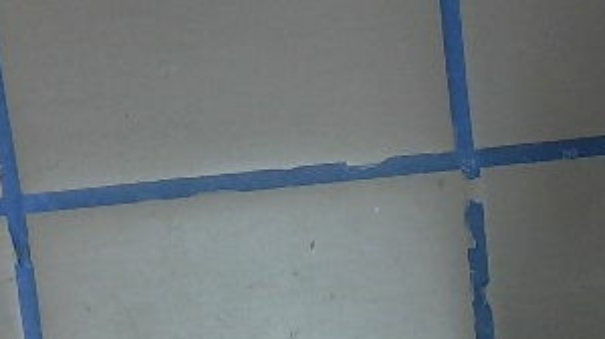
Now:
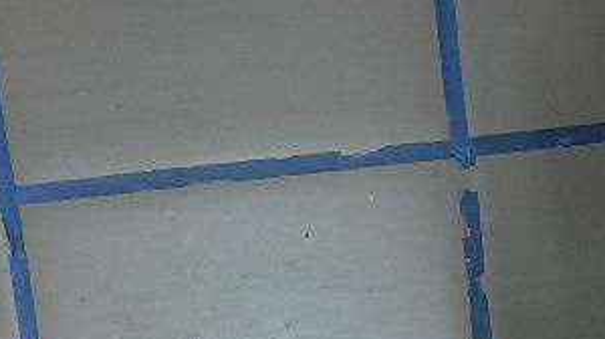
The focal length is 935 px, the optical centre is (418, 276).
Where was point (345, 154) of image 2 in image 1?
[351, 165]
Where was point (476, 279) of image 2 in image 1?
[481, 290]
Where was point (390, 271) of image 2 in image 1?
[394, 282]
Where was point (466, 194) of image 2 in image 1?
[471, 206]
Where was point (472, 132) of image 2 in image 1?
[477, 144]
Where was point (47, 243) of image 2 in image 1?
[53, 252]
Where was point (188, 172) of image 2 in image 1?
[194, 182]
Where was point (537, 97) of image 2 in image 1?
[542, 110]
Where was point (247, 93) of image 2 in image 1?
[253, 104]
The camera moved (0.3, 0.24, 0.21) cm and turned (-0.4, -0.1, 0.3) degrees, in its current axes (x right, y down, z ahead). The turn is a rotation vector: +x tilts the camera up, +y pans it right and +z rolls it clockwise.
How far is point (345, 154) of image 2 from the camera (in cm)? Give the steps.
Same point in image 1: (351, 165)
Lens distortion: small
Corrected for the turn = (351, 165) rotated by (0.4, 0.1, -0.3) degrees = (352, 159)
Shift in x = 352 - 345 = 7 px, too small to triangulate
Depth by eye ~ 47.8 cm
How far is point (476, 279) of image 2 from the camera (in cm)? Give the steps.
Same point in image 1: (481, 290)
Lens distortion: small
Corrected for the turn = (481, 290) rotated by (0.4, 0.1, -0.3) degrees = (483, 283)
Shift in x = 483 - 476 = 7 px, too small to triangulate
Depth by eye ~ 48.5 cm
